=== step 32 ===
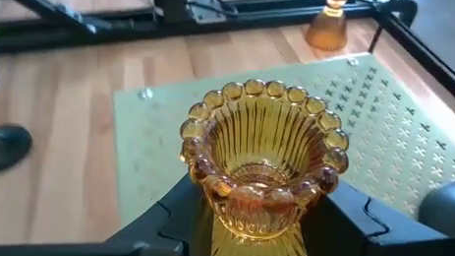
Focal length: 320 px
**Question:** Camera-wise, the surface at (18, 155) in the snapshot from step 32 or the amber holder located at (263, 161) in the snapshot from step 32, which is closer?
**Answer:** the amber holder located at (263, 161) in the snapshot from step 32

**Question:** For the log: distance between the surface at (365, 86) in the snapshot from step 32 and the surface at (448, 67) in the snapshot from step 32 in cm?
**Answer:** 31.7 cm

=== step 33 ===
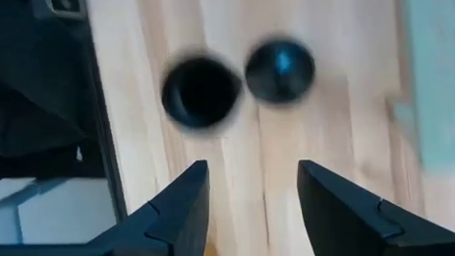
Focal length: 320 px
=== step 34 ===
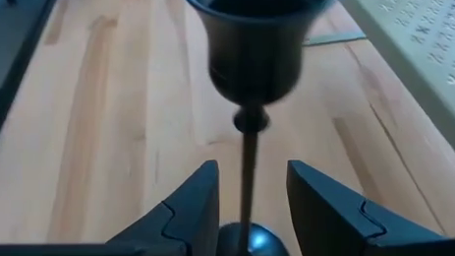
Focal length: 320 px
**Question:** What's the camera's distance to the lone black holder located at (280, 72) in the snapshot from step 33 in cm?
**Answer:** 29.5 cm

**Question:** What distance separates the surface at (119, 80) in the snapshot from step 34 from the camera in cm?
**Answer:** 35.2 cm

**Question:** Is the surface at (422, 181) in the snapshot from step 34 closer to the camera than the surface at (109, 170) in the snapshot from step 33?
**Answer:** yes

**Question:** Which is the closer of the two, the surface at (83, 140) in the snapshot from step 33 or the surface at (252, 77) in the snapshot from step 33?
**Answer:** the surface at (252, 77) in the snapshot from step 33

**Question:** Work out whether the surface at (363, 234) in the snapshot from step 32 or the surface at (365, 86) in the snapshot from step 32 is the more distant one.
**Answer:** the surface at (365, 86) in the snapshot from step 32

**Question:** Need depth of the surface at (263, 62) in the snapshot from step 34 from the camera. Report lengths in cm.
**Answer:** 7.7 cm

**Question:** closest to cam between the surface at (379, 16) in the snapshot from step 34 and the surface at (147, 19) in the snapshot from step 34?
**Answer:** the surface at (379, 16) in the snapshot from step 34

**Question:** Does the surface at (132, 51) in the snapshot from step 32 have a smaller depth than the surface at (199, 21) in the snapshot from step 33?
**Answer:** no

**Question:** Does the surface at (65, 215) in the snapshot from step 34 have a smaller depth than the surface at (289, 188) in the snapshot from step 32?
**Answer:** no

